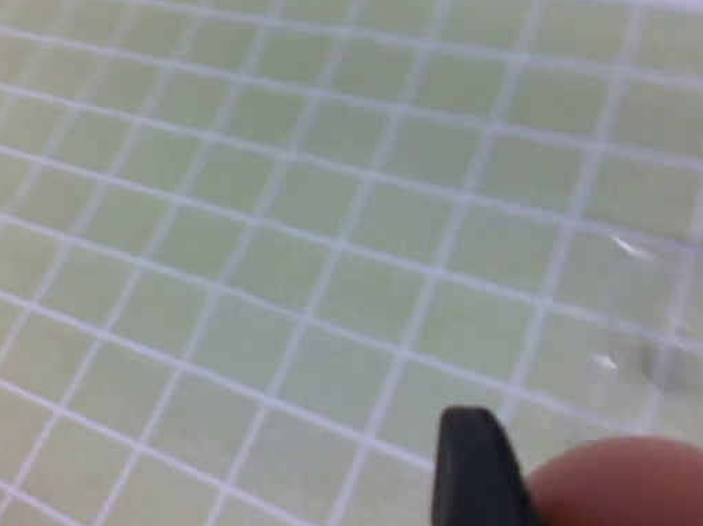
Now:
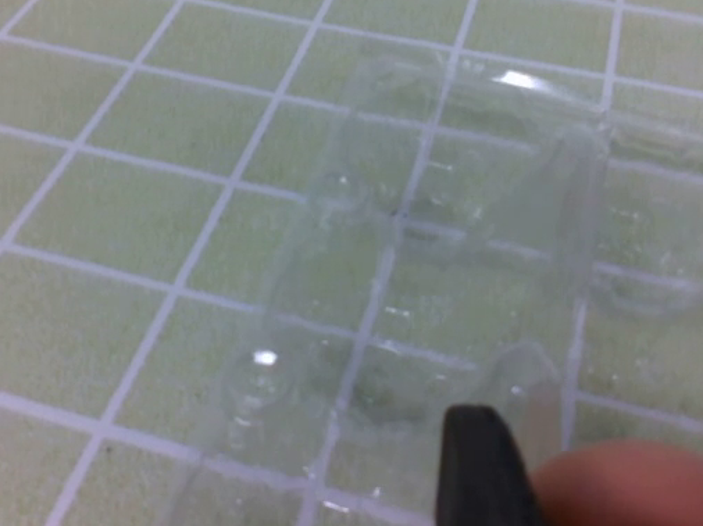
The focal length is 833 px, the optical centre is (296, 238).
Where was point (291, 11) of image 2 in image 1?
[565, 128]
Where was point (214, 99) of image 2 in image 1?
[513, 215]
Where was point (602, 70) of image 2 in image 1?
out of view
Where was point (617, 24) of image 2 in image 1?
out of view
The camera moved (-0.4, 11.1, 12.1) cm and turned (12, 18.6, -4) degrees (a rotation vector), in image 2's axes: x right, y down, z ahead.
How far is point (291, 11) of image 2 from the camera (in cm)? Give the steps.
Same point in image 1: (565, 128)
Lens distortion: small
Without the rotation = (565, 128) rotated by (-12, -18.6, 4) degrees = (285, 314)
Parallax in y = 314 - 11 = 303 px
Pixels from centre = 314 - 238 = 76 px
Depth = (focal length · move down - pixels from centre · move ahead) / parallax = (833 · 11.1 - 76 · 12.1) / 303 = (9246.3 - 919.6) / 303 = 8326.7 / 303 = 27.5 cm
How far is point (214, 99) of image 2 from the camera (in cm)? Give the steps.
Same point in image 1: (513, 215)
Lens distortion: small
Without the rotation = (513, 215) rotated by (-12, -18.6, 4) degrees = (233, 396)
Parallax in y = 396 - 99 = 297 px
Pixels from centre = 396 - 238 = 158 px
Depth = (focal length · move down - pixels from centre · move ahead) / parallax = (833 · 11.1 - 158 · 12.1) / 297 = (9246.3 - 1911.8) / 297 = 7334.5 / 297 = 24.7 cm
